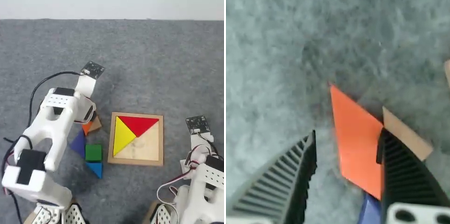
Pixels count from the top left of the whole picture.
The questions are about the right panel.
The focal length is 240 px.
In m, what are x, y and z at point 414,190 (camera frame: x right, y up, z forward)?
(0.027, -0.028, 0.088)

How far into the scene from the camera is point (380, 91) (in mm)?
126

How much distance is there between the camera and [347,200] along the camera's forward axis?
0.485ft

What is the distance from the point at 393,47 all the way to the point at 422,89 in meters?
0.027

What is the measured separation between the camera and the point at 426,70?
122 mm

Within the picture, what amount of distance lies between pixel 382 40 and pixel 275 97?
6.2cm

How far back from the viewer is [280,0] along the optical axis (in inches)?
4.35

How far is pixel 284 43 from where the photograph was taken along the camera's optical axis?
0.118 metres

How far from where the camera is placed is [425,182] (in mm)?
91

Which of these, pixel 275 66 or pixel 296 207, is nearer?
pixel 296 207

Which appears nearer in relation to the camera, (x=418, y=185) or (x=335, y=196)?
(x=418, y=185)

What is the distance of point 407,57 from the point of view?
12.0 cm

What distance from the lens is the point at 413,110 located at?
0.129 m

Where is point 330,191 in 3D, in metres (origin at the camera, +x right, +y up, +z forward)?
(-0.005, -0.048, 0.147)

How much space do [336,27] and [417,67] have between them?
0.045 m

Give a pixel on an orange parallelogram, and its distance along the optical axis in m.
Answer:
(354,142), 0.125 m

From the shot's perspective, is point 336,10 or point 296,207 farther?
point 336,10
